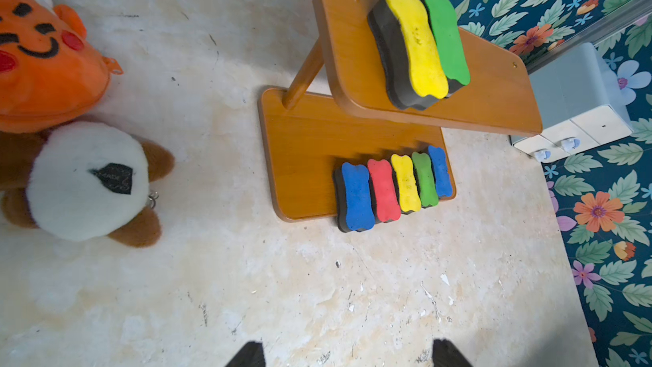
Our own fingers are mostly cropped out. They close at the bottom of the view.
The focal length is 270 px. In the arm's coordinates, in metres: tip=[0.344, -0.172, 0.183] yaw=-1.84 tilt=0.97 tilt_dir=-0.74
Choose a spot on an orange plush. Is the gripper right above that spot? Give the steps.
Orange plush: pixel (45, 72)
Spot straight below the gripper: (244, 328)
Error right in the image: about -0.144 m
Error up in the image: about 0.138 m
Image right, in the arm's axes = (cos(yaw), sin(yaw)) = (cos(-1.84), sin(-1.84)) = (-0.266, -0.964)
Image up, in the arm's axes = (-sin(yaw), cos(yaw)) = (0.964, -0.266)
Move = error right * image right + error up * image up = -0.144 * (-0.266, -0.964) + 0.138 * (0.964, -0.266) = (0.171, 0.102) m
Target = tip + move = (0.344, -0.172) + (0.171, 0.102) = (0.515, -0.070) m
Length of the move = sqrt(0.171^2 + 0.102^2) = 0.199 m
Lined up (within 0.02 m)? 0.199 >= 0.02, so no
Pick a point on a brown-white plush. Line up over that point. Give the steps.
Brown-white plush: pixel (74, 174)
Spot straight below the gripper: (244, 328)
Error right in the image: about -0.122 m
Error up in the image: about 0.088 m
Image right, in the arm's axes = (cos(yaw), sin(yaw)) = (cos(-1.84), sin(-1.84)) = (-0.266, -0.964)
Image up, in the arm's axes = (-sin(yaw), cos(yaw)) = (0.964, -0.266)
Move = error right * image right + error up * image up = -0.122 * (-0.266, -0.964) + 0.088 * (0.964, -0.266) = (0.117, 0.094) m
Target = tip + move = (0.344, -0.172) + (0.117, 0.094) = (0.461, -0.078) m
Length of the move = sqrt(0.117^2 + 0.094^2) = 0.150 m
Lined up already (within 0.02 m)? 0.150 >= 0.02, so no
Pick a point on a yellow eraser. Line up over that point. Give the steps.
Yellow eraser: pixel (427, 75)
Spot straight below the gripper: (244, 328)
Error right in the image: about 0.056 m
Error up in the image: about 0.147 m
Image right, in the arm's axes = (cos(yaw), sin(yaw)) = (cos(-1.84), sin(-1.84)) = (-0.266, -0.964)
Image up, in the arm's axes = (-sin(yaw), cos(yaw)) = (0.964, -0.266)
Move = error right * image right + error up * image up = 0.056 * (-0.266, -0.964) + 0.147 * (0.964, -0.266) = (0.127, -0.093) m
Target = tip + move = (0.344, -0.172) + (0.127, -0.093) = (0.471, -0.265) m
Length of the move = sqrt(0.127^2 + (-0.093)^2) = 0.157 m
Lined up already (within 0.02 m)? 0.157 >= 0.02, so no
